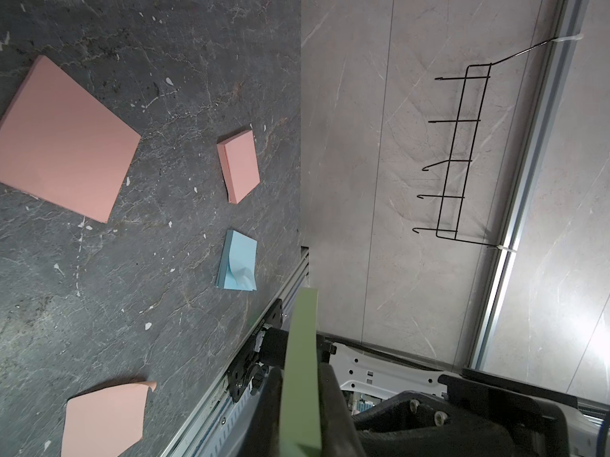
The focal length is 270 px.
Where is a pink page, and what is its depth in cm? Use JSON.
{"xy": [61, 146], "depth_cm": 17.9}
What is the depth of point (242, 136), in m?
0.376
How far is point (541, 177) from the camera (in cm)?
55.0
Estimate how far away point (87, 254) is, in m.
0.206
